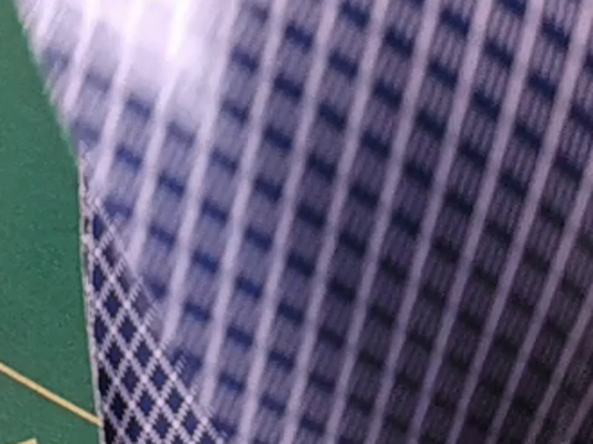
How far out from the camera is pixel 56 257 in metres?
0.146

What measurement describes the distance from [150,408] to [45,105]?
113mm

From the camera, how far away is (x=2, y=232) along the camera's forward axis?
143 mm

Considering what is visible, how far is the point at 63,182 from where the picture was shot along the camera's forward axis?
151 millimetres

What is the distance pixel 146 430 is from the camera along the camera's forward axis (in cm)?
6.8

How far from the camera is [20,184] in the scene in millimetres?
148

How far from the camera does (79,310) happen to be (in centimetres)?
14.4

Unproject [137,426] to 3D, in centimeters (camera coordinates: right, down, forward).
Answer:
(-1.9, 2.4, 6.8)

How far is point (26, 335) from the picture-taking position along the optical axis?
5.48 inches

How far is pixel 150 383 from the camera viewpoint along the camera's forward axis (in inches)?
2.73

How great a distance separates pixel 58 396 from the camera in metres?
0.138

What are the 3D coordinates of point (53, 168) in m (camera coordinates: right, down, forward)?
(-0.064, -0.014, 0.151)

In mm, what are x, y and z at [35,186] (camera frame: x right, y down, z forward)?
(-68, -10, 148)
